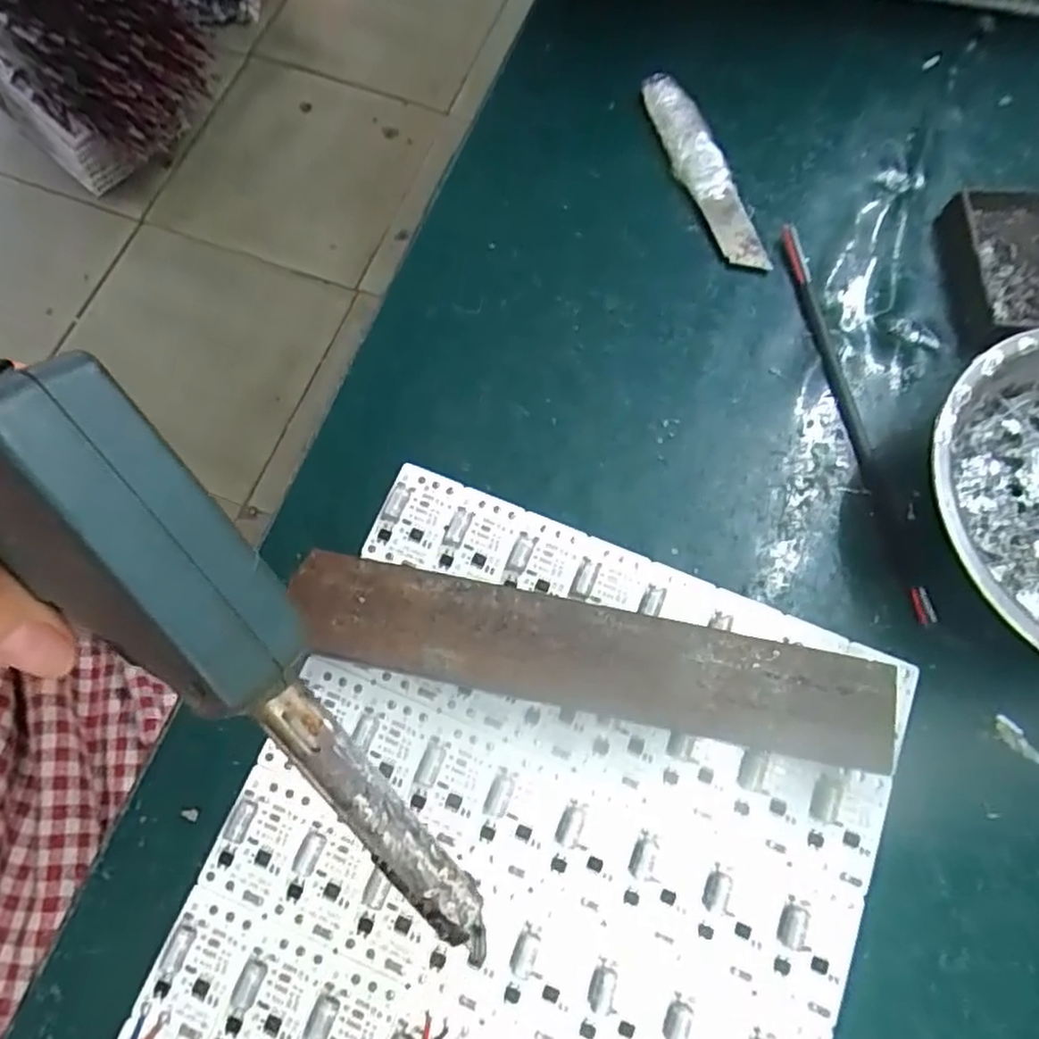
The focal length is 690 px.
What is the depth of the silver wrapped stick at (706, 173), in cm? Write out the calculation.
Edge pixels: (653, 74), (751, 269)
True span ≈ 9.6 cm
Apparent span = √((751 - 653)² + (269 - 74)²) = 218 px
Depth = focal length × true span / apparent span = 690 × 9.6 / 218 = 30.4 cm
